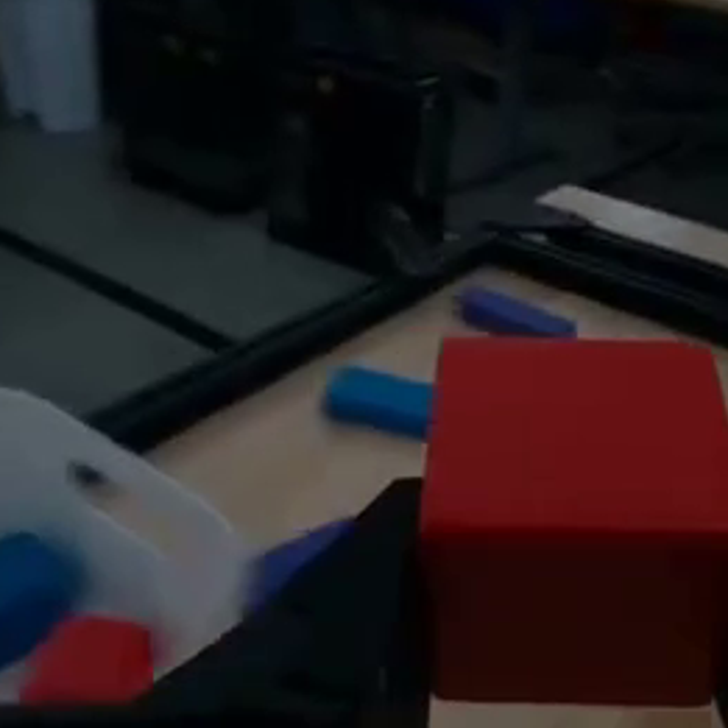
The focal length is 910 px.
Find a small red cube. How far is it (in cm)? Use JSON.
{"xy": [93, 659], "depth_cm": 27.3}
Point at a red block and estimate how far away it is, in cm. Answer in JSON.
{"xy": [584, 500], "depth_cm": 8.6}
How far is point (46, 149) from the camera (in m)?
3.146
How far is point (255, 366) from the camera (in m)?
0.463
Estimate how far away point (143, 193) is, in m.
2.882
